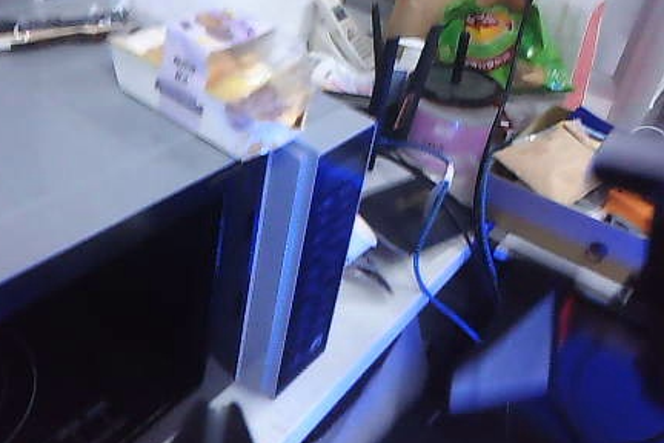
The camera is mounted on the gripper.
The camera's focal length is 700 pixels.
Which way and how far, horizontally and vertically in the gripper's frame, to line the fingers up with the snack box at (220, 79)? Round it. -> 1 inch to the left, then 4 inches down.
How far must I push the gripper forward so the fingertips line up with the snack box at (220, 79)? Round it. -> 13 inches.
